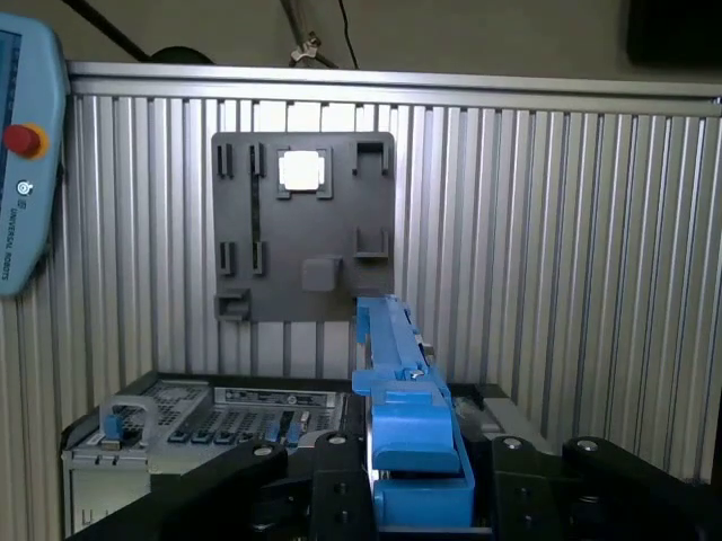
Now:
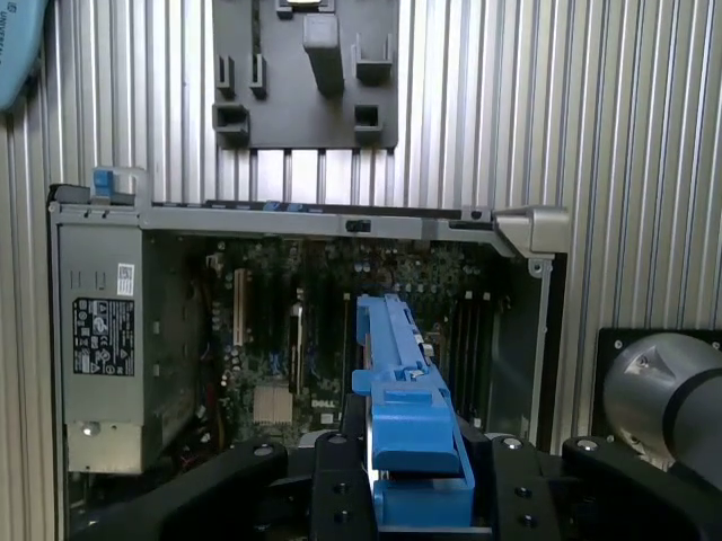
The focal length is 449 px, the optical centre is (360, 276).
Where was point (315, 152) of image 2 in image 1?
[313, 323]
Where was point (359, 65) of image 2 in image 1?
[356, 257]
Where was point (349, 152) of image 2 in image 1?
[346, 323]
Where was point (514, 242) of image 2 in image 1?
hidden
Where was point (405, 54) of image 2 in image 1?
[401, 232]
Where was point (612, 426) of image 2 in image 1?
out of view
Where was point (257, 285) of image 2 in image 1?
hidden
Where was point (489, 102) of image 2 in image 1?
[482, 277]
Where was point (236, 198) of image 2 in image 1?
[237, 368]
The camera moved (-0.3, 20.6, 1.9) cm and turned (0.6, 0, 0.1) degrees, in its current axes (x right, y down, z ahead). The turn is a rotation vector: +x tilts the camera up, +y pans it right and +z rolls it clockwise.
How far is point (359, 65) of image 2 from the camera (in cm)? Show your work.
Match in image 1: (356, 257)
Lens distortion: small
Corrected for the turn = (356, 257) rotated by (-0.6, 0, -0.1) degrees = (356, 262)
Disparity in y = 262 − 65 = 197 px
Pixels from centre = 262 − 276 = -14 px
Depth = (focal length × move down − pixels from centre × move ahead) ÷ disparity = (449 × 20.6 − (-14) × 1.9) ÷ 197 = (9249.4 − (-26.6)) ÷ 197 = 9276 ÷ 197 = 47.1 cm
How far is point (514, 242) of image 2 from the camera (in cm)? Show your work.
Match in image 1: hidden, so can't triangulate
Depth ≈ 35.8 cm
